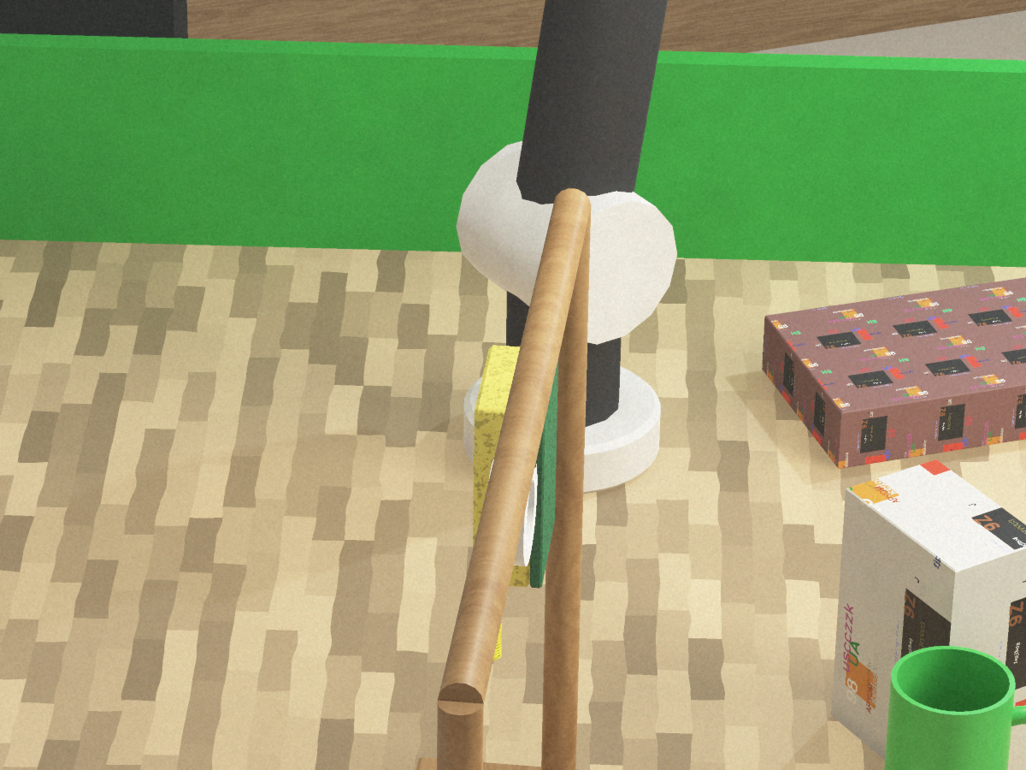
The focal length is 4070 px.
Input: Find the depth of point (162, 364).
Options: 2.68 m | 1.79 m | 6.05 m | 4.03 m
Output: 2.68 m
Input: the depth at point (167, 656)?
Options: 4.73 m | 2.38 m | 9.39 m | 1.20 m
Output: 2.38 m
Input: Depth reading at point (360, 535)?
Options: 2.50 m | 5.45 m
Output: 2.50 m
Input: Distance of point (252, 140) from the lens?
Options: 5.96 m | 2.79 m
Output: 2.79 m
Input: Can you estimate how far point (855, 572) is from point (460, 235)?
Options: 0.40 m | 0.83 m
Output: 0.40 m
Input: Tell me the distance from the camera to point (460, 235).
Options: 2.54 m | 4.52 m
Output: 2.54 m
Input: What is the distance between the camera and point (615, 472)?
Options: 4.44 m | 2.55 m
Output: 2.55 m
